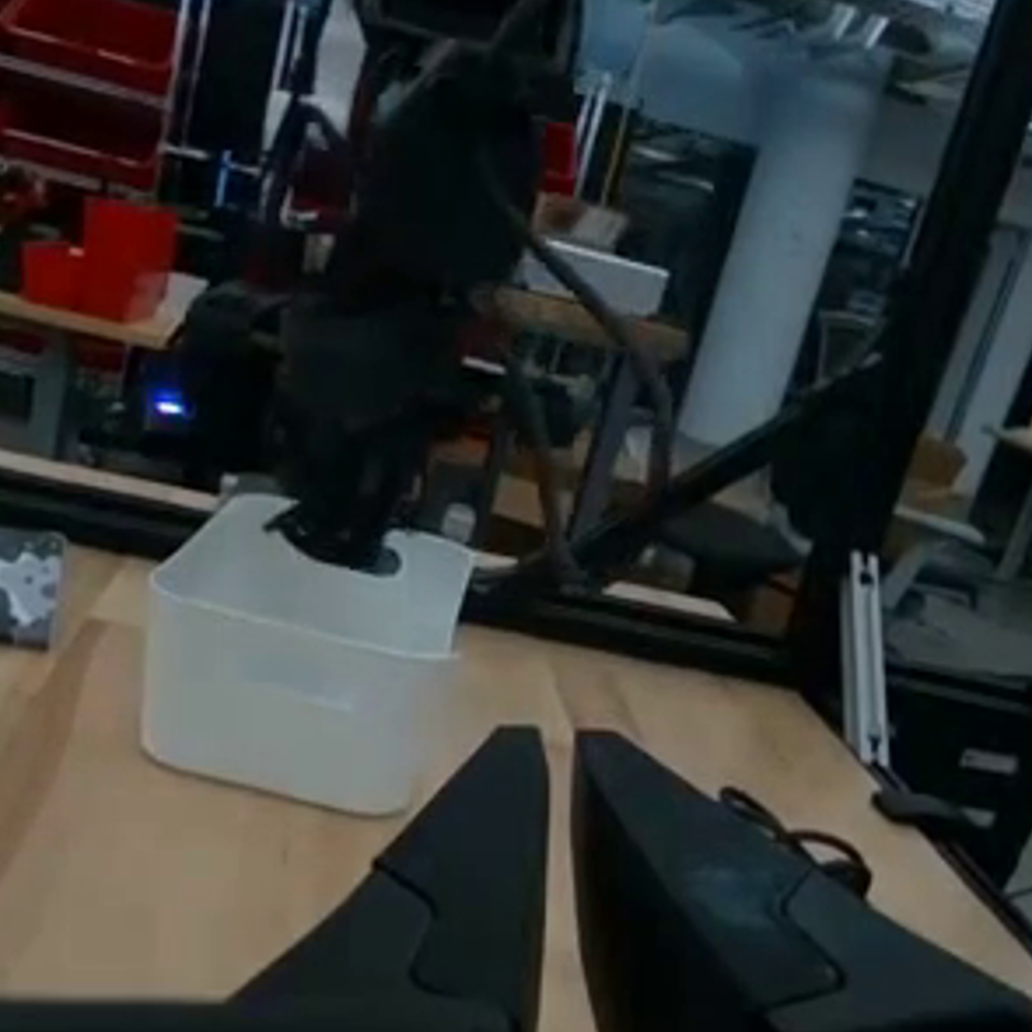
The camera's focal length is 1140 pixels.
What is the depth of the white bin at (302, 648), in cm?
49.6
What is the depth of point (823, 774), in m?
0.69
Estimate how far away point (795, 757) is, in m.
0.70
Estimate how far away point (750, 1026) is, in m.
0.06
